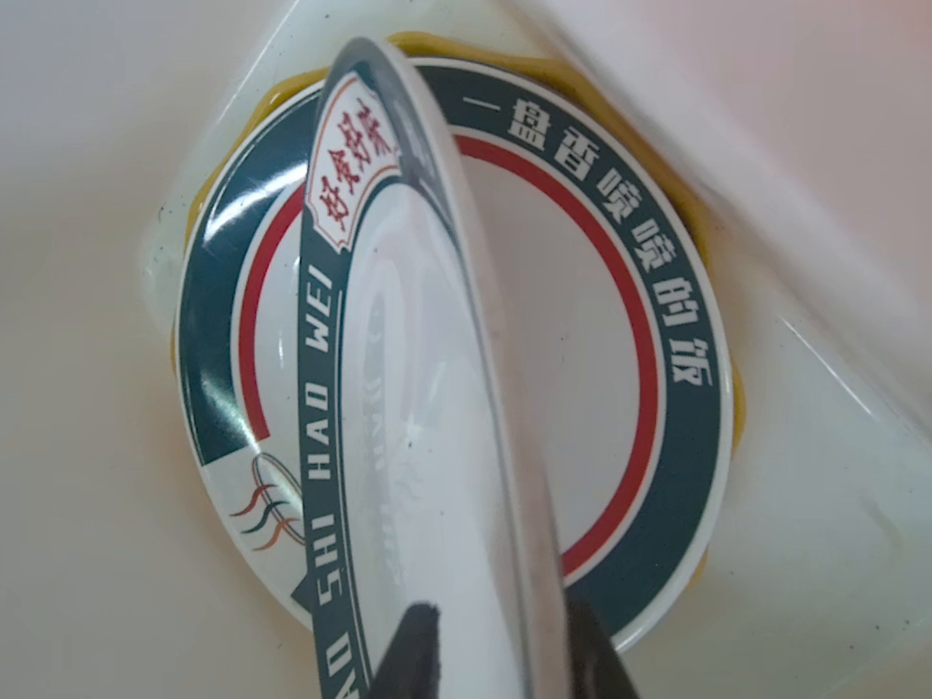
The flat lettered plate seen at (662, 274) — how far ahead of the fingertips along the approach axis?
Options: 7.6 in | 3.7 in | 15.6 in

3.7 in

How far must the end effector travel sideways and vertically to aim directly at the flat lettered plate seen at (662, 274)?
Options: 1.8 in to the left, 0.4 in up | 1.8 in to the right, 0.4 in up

1.8 in to the right, 0.4 in up

